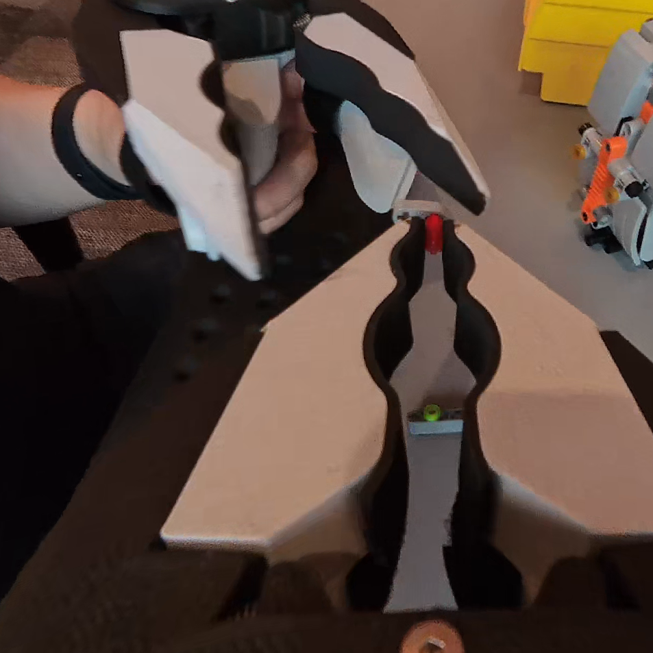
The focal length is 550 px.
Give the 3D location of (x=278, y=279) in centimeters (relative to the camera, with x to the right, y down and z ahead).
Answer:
(-1.9, -2.8, 29.0)

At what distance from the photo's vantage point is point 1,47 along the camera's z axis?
182.4cm

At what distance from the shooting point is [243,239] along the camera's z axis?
0.136 m

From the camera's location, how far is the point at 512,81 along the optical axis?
375 mm

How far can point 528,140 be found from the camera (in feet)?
1.122

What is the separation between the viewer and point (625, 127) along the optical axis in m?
0.221

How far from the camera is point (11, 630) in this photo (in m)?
0.068

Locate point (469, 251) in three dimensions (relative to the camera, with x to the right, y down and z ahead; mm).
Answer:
(32, -17, 113)

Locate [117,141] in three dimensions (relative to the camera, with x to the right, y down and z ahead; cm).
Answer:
(-9.5, -9.4, 28.7)

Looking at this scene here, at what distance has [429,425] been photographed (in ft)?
0.822

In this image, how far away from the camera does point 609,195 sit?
235 millimetres

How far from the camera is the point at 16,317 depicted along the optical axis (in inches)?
15.09
